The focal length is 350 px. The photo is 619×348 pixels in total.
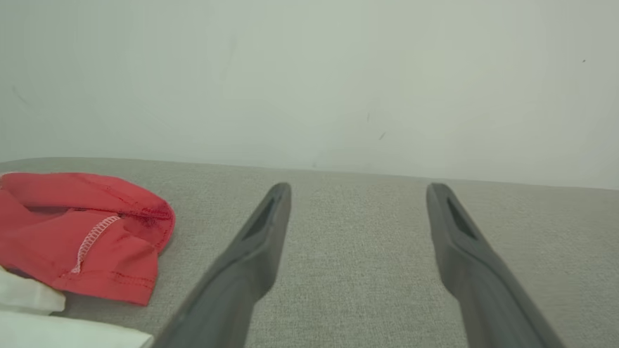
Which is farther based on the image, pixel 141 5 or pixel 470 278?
pixel 141 5

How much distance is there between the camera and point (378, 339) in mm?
225

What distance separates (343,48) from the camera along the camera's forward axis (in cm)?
54.5

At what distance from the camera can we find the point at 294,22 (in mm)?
525

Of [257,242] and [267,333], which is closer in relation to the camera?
[257,242]

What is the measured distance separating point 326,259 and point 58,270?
0.180 metres

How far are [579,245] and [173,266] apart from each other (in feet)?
1.305

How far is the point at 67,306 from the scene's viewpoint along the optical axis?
0.236 meters

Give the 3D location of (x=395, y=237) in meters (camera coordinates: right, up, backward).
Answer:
(0.081, -0.060, -0.320)

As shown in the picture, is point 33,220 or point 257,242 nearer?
point 257,242

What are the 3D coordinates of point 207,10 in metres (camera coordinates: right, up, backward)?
(-0.149, 0.241, -0.511)

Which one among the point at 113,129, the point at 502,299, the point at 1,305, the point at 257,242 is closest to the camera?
the point at 502,299

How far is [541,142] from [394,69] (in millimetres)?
361

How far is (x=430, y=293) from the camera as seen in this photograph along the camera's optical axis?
0.260 m

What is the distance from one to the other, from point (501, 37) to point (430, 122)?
192mm

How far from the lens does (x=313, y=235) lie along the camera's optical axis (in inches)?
12.43

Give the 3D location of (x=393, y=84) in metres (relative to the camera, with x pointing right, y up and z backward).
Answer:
(0.145, 0.156, -0.576)

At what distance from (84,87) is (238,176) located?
0.319 metres

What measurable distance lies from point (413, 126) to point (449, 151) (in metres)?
0.096

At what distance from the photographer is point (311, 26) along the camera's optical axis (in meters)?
0.528

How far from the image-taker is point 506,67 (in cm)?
57.3

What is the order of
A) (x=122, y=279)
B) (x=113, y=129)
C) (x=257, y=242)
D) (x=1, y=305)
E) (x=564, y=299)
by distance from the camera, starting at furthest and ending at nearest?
(x=113, y=129) → (x=564, y=299) → (x=122, y=279) → (x=1, y=305) → (x=257, y=242)

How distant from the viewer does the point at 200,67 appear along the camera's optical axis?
1.795ft
